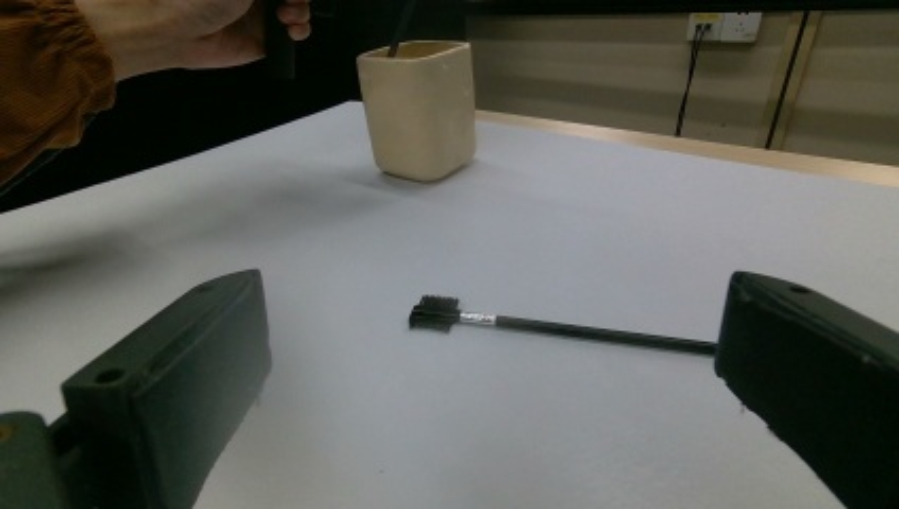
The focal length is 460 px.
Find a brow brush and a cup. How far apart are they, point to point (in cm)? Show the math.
Brow brush: at (435, 312), depth ~ 26.5 cm
Cup: at (416, 83), depth ~ 37.3 cm
Difference in the image plane ~ 17.2 cm
Depth difference = 37.3 - 26.5 = 10.8 cm
Distance = sqrt(difference in the image plane**2 + depth difference**2) = sqrt(17.2**2 + 10.8**2) = 20.3 cm
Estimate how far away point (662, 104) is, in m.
1.408
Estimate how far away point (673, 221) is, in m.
0.330
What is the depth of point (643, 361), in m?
0.224
